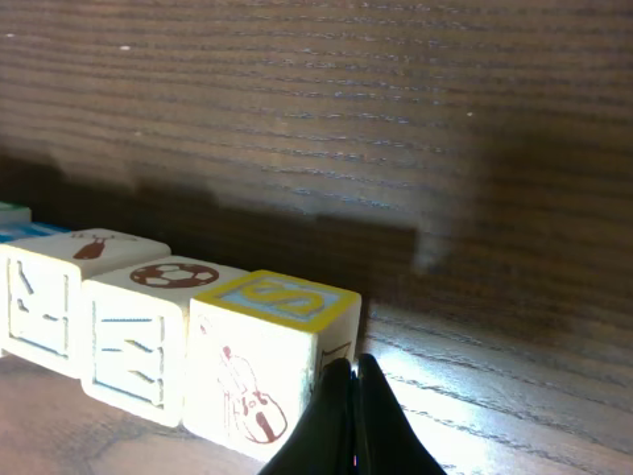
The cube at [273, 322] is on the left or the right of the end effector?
left
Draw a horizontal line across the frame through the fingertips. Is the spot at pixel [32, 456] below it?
yes
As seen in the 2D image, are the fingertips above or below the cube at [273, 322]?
below
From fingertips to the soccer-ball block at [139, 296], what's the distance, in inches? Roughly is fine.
~2 in
